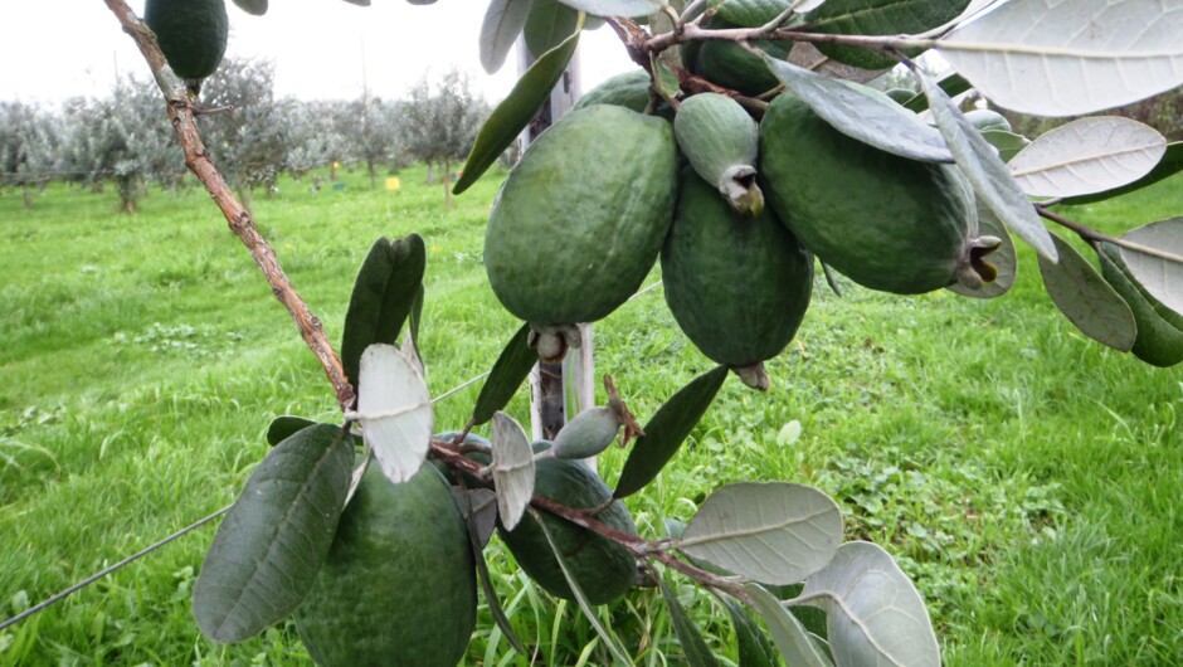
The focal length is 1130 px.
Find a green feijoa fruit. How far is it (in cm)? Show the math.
Pixel: (869, 205)
Edge pixels: (760, 137), (989, 278)
Apparent size = sqrt((989 - 760)^2 + (278 - 137)^2) = 269 px
True size: about 6.6 cm
Depth = focal length * true size / apparent size = 1130 * 6.6 / 269 = 27.7 cm
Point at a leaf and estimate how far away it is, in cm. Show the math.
Pixel: (273, 535)
Edge pixels: (215, 638), (339, 427)
Apparent size = sqrt((339 - 215)^2 + (638 - 427)^2) = 245 px
True size: about 6.7 cm
Depth = focal length * true size / apparent size = 1130 * 6.7 / 245 = 30.9 cm
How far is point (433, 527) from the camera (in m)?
0.341
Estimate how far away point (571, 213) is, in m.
0.291
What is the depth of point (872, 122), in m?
0.261
